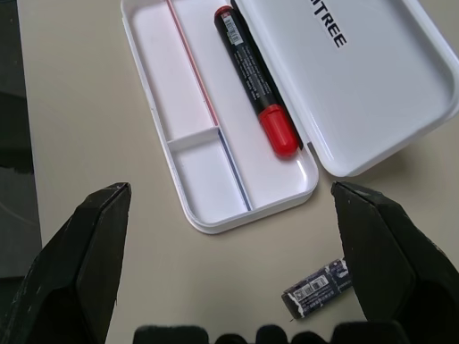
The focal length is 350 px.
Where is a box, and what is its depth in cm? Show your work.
Position in the image: (367, 76)
Opposite edges: (154, 118), (434, 26)
Apparent size = sqrt((434 - 154)^2 + (118 - 26)^2) = 295 px
Actual size ≈ 16.5 cm
Distance = focal length * actual size / apparent size = 350 * 16.5 / 295 = 19.6 cm
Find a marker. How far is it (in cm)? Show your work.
Position in the image: (274, 121)
Opposite edges: (244, 88), (265, 77)
Apparent size = sqrt((265 - 244)^2 + (88 - 77)^2) = 24 px
Actual size ≈ 1.6 cm
Distance = focal length * actual size / apparent size = 350 * 1.6 / 24 = 23.3 cm
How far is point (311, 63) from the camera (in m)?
0.224
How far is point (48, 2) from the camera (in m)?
0.288
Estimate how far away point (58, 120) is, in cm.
25.0
